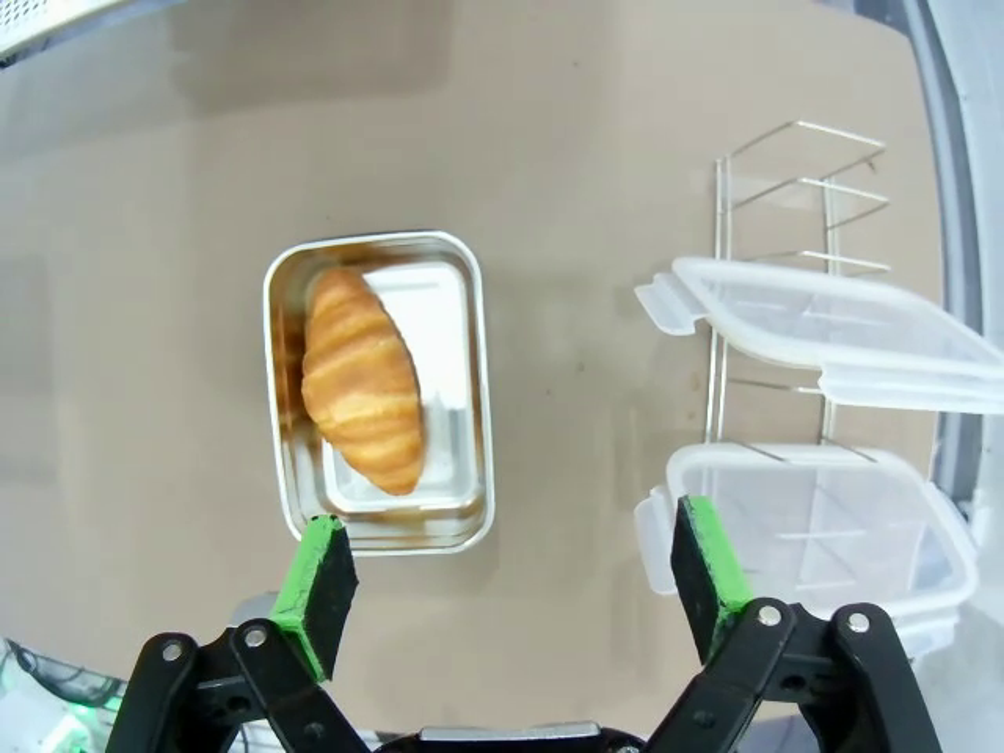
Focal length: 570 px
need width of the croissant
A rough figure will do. 7 centimetres
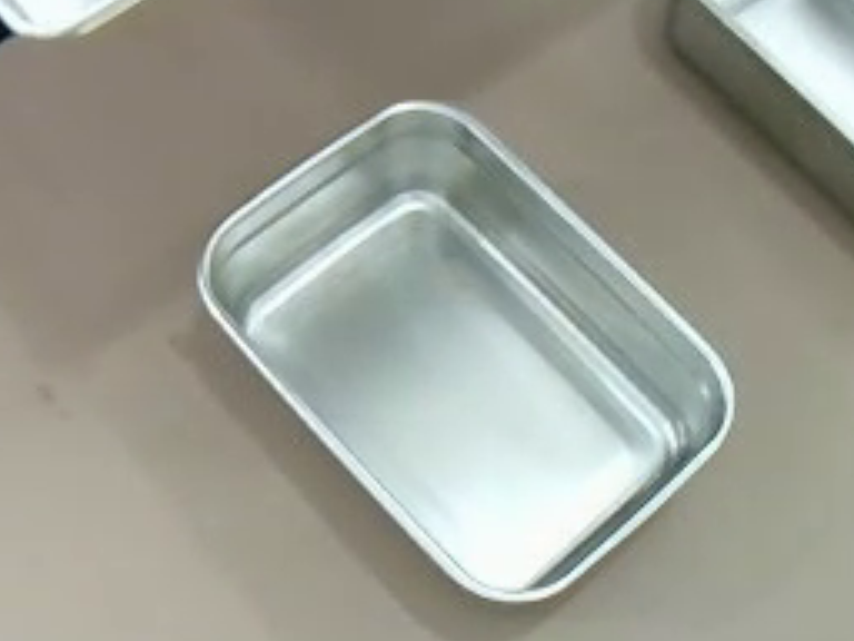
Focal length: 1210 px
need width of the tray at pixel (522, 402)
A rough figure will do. 13 centimetres
